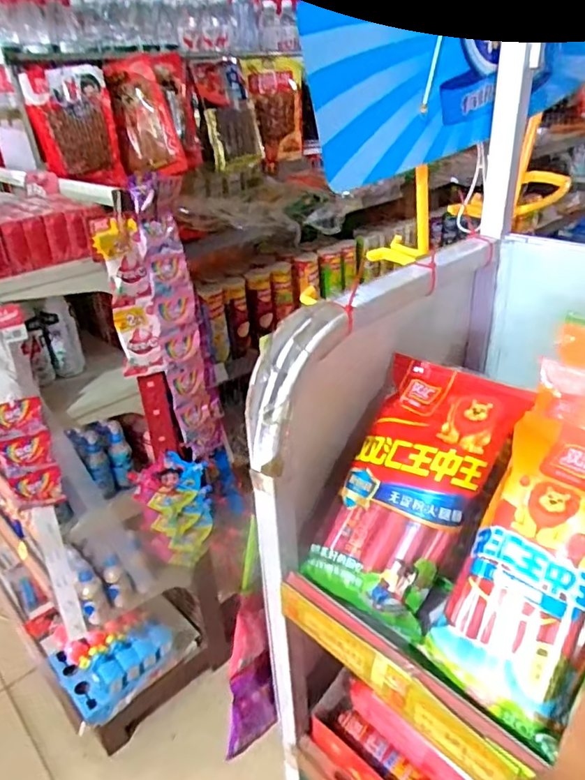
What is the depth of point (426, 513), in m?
0.401
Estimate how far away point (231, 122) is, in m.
1.346
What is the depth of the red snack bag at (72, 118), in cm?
115.6
